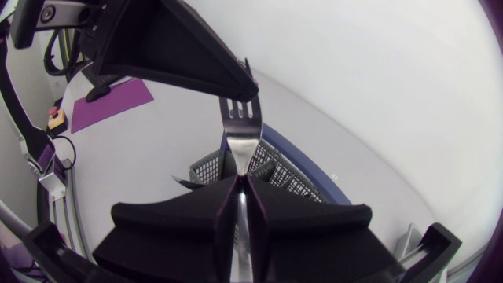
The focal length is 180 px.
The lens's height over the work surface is 35.1 cm.
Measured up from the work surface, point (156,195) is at 0.0 cm.
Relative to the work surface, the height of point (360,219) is 31.6 cm.
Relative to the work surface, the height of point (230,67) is 31.8 cm.
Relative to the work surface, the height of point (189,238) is 30.3 cm.
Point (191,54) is 32.3 cm above the work surface.
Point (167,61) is 31.9 cm above the work surface.
